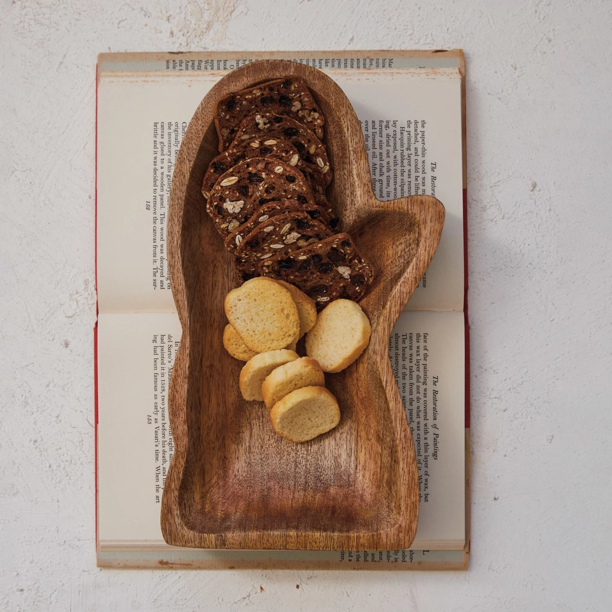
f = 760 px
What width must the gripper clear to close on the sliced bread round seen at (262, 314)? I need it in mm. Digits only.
42
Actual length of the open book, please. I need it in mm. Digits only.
320
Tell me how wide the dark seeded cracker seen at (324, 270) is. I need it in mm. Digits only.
39
